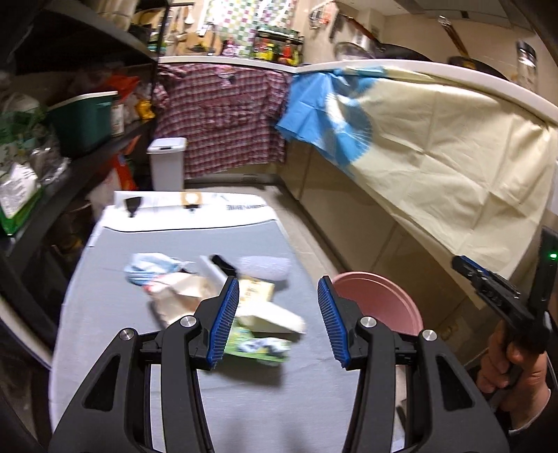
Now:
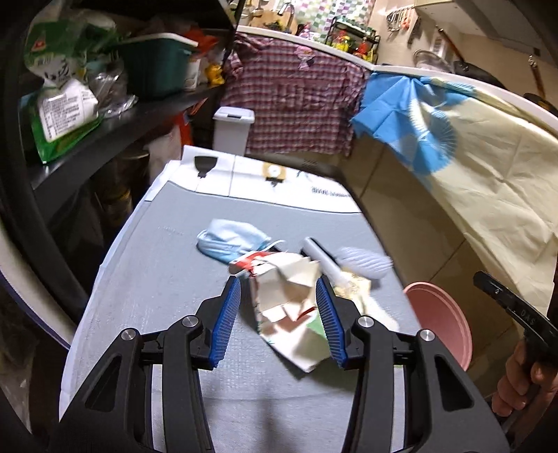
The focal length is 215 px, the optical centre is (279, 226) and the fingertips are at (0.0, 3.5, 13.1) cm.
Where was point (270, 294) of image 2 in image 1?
[171, 307]
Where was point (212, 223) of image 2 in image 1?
[133, 258]
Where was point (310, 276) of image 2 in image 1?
[197, 288]
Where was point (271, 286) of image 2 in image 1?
[169, 301]
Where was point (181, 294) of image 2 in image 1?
[119, 315]
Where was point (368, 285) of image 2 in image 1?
[270, 288]
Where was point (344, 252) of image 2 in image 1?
[244, 261]
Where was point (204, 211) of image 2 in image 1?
[133, 247]
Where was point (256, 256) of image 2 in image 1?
[157, 279]
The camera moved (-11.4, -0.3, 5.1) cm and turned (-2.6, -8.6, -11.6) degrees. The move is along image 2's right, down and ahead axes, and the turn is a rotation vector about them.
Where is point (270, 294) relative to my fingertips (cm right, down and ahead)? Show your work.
In image 1: (171, 307)
Lens distortion: too large to triangulate
Estimated depth ≈ 21.5 cm
Right of the camera ≈ -0.9 cm
Down from the camera ≈ 7.0 cm
Offset = (right, down, depth) − fingertips = (-0.9, 7.0, 21.5) − (0.0, 3.5, 13.1) = (-0.9, 3.5, 8.4) cm
Would closing now pinch that exact spot? no
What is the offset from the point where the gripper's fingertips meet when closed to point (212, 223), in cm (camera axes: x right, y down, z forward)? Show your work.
In image 1: (133, 258)
Lens distortion: too large to triangulate
Estimated depth ≈ 29.3 cm
Right of the camera ≈ -9.5 cm
Down from the camera ≈ -0.4 cm
Offset = (right, down, depth) − fingertips = (-9.5, -0.4, 29.3) − (0.0, 3.5, 13.1) = (-9.5, -3.9, 16.2) cm
Would closing now pinch that exact spot? no
